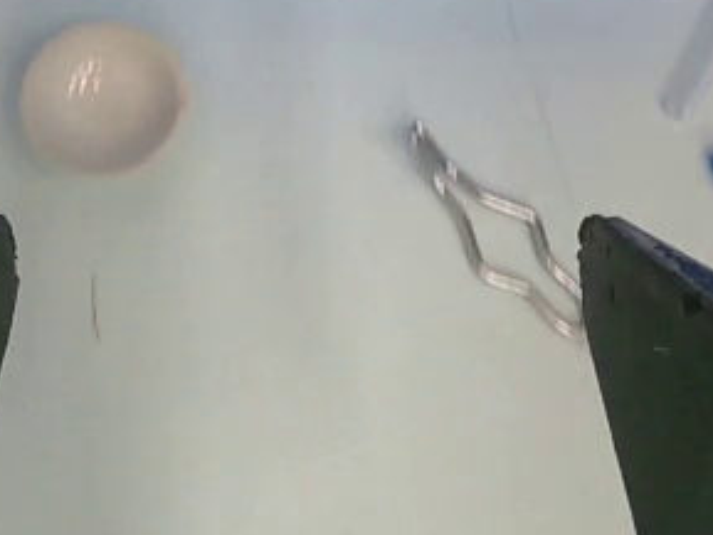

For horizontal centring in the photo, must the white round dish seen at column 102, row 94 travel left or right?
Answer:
right
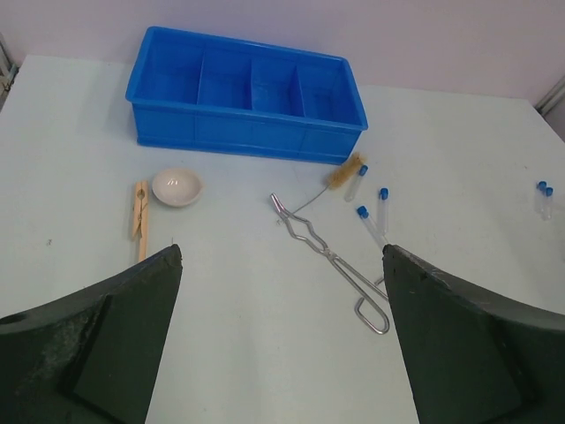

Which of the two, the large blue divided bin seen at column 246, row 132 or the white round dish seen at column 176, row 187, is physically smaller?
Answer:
white round dish
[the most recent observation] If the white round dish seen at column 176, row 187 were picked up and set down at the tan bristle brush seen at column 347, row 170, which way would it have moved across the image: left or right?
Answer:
right
